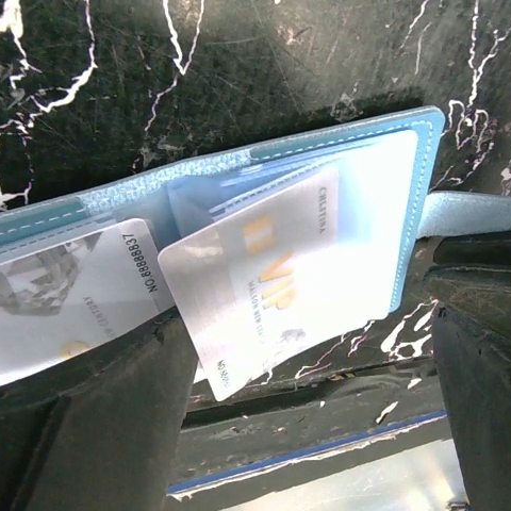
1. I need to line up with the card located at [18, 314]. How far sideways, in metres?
left by 0.081
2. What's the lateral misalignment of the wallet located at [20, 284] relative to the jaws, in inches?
left by 3.0
